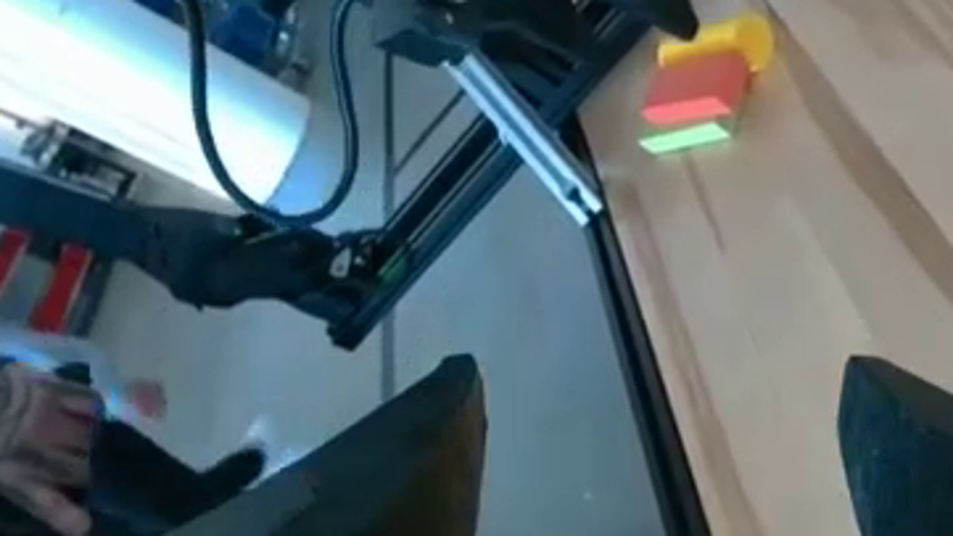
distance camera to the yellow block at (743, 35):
17.4 inches.
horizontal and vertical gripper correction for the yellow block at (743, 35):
Right by 2.7 inches and up by 0.2 inches.
